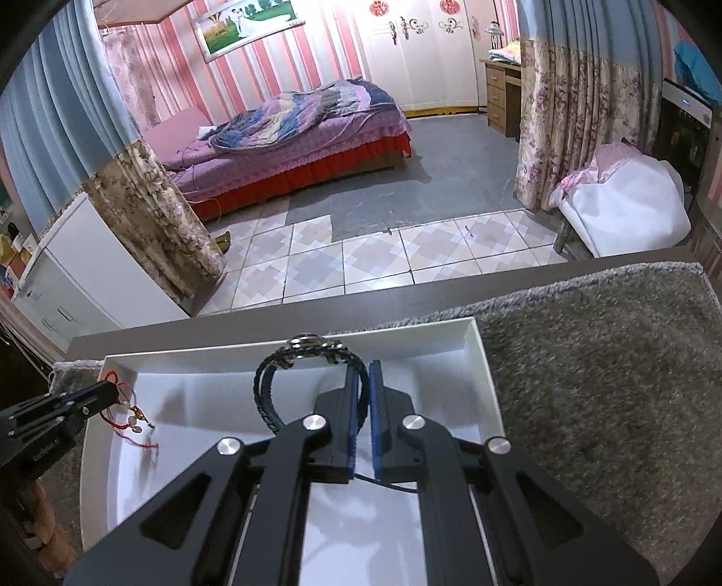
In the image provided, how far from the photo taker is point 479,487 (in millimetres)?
62

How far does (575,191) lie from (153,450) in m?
1.367

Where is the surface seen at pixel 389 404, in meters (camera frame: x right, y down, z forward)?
(0.010, 0.038, 0.093)

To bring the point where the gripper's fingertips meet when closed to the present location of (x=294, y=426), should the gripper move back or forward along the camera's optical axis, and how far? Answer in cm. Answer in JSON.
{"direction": "back", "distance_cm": 5.3}

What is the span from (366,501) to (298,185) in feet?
6.723

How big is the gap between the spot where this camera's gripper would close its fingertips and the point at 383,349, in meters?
0.038

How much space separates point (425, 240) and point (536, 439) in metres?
1.297

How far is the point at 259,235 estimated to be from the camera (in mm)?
1710

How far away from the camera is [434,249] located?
130.1 cm

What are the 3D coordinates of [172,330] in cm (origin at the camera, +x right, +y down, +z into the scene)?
(-20.1, 3.5, 24.3)

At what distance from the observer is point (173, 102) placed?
230.1 centimetres

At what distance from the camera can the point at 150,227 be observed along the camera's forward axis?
112.0cm

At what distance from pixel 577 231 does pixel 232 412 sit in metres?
1.250

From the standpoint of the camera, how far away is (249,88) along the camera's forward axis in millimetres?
2653

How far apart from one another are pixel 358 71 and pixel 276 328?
368.6cm

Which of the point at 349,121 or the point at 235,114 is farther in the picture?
the point at 235,114

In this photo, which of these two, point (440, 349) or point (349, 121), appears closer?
point (440, 349)

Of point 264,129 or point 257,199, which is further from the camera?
point 257,199

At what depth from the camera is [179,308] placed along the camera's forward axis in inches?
48.07

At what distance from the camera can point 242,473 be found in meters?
0.062

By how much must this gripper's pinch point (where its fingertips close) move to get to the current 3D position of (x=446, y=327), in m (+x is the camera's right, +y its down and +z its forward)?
(0.046, -0.019, 0.021)

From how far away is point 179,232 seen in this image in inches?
46.81

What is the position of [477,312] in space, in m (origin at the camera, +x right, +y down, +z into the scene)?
(0.081, 0.011, 0.182)

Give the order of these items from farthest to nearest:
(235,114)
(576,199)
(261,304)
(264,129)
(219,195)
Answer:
1. (235,114)
2. (219,195)
3. (264,129)
4. (261,304)
5. (576,199)

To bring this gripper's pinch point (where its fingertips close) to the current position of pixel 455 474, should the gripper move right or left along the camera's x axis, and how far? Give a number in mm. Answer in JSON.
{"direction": "right", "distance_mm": 22}

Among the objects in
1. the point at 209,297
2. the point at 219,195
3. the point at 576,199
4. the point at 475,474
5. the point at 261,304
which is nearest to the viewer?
the point at 475,474

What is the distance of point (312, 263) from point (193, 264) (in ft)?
2.294
